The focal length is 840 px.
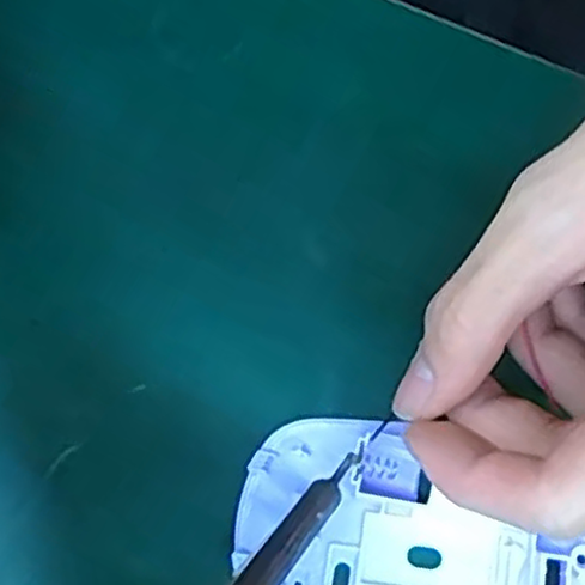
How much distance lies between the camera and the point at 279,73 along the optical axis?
0.27 meters

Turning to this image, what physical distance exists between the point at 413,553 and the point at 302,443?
1.61 inches

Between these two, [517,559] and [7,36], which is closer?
[517,559]

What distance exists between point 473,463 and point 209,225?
0.12 meters

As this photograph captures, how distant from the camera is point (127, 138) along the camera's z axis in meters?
0.27

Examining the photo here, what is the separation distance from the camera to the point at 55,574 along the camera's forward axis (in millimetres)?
218

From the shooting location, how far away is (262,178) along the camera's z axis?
0.26 metres

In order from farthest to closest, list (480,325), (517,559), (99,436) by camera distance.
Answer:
(99,436), (517,559), (480,325)

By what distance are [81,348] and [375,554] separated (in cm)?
10.3

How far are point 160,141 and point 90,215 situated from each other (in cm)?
3.3

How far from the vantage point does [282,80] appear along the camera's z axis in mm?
271

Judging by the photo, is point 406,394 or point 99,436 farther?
point 99,436

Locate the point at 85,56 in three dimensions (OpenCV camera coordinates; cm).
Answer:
(-6.7, -7.6, 28.0)

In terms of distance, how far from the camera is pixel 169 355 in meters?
0.24

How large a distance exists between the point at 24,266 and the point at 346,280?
9.7 cm

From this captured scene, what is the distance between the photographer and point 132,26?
11.12 inches

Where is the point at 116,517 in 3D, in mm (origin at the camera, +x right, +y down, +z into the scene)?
(-47, 60, 224)

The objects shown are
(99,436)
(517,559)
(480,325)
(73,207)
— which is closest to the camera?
(480,325)

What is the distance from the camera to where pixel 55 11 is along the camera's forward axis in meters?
0.29

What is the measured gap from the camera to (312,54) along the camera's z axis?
271 mm

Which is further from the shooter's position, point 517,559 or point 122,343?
point 122,343

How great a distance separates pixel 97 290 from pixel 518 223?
0.432ft

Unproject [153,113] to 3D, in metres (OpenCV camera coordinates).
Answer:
(-0.044, -0.057, 0.274)
